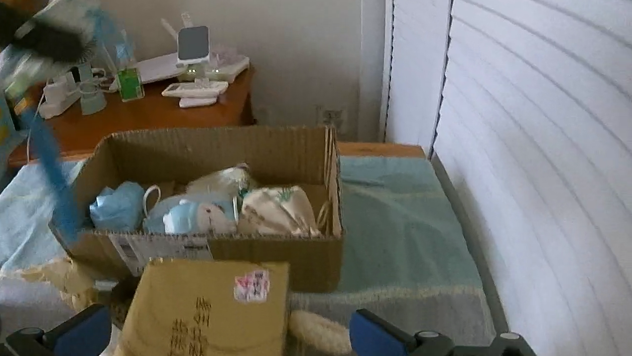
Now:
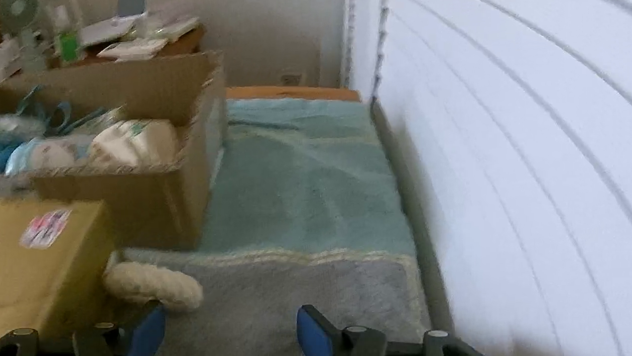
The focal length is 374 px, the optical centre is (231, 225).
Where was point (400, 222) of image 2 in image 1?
[470, 263]
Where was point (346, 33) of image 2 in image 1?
[386, 72]
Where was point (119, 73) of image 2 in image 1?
[242, 137]
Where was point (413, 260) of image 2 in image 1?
[481, 289]
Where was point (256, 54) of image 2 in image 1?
[301, 91]
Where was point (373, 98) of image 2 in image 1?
[431, 151]
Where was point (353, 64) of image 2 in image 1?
[393, 102]
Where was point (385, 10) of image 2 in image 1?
[445, 78]
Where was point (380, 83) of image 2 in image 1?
[436, 138]
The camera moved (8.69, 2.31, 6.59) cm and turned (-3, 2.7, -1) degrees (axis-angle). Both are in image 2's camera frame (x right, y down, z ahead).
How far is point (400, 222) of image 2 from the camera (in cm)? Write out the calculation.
Same point in image 1: (470, 263)
Lens distortion: too large to triangulate
Estimated depth ≈ 21.9 cm
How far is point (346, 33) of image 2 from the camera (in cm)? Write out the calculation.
Same point in image 1: (386, 72)
Lens distortion: too large to triangulate
Estimated depth ≈ 72.6 cm
